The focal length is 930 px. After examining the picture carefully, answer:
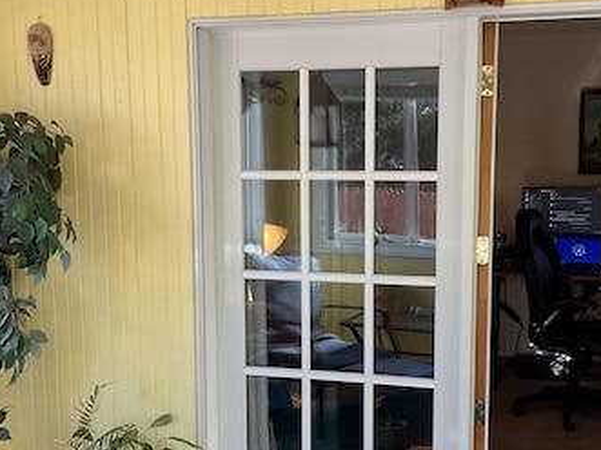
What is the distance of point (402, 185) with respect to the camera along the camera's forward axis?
2.89 m

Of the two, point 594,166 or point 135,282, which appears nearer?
point 135,282

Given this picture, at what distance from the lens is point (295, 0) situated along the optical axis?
2848 mm

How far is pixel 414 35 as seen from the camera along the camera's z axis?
2842 millimetres

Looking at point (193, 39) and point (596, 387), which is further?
point (596, 387)

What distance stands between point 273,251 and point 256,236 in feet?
0.24

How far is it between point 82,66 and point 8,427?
4.23ft

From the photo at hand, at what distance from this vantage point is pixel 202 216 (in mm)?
3018

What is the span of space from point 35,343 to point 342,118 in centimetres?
120

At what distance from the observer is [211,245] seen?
3.07m

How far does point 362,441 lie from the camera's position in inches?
118

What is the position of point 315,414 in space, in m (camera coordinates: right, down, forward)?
(0.05, 0.64, 3.07)

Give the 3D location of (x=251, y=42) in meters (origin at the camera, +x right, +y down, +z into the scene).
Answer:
(-0.16, -0.58, 3.01)

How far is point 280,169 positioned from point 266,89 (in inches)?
10.2

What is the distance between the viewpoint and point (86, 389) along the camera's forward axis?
319 cm

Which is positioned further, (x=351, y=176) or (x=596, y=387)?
(x=596, y=387)

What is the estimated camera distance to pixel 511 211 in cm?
622

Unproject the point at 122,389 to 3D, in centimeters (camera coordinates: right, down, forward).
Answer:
(-61, 56, 315)

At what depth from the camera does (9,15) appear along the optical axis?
3.15 m

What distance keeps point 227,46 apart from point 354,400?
4.01 ft

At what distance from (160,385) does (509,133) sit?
383cm
